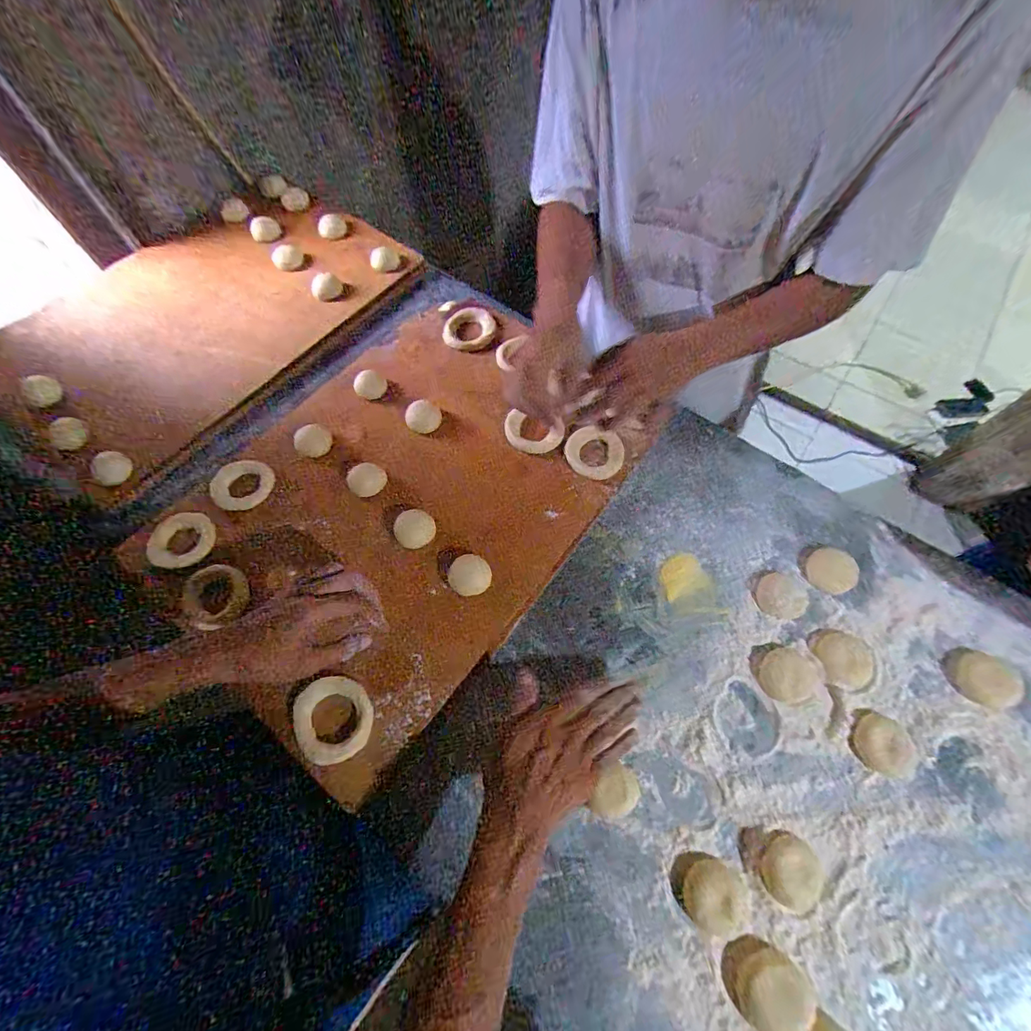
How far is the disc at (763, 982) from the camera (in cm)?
36.6
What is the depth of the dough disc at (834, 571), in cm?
53.1
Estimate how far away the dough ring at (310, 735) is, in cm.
44.7
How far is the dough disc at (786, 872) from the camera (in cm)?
40.0
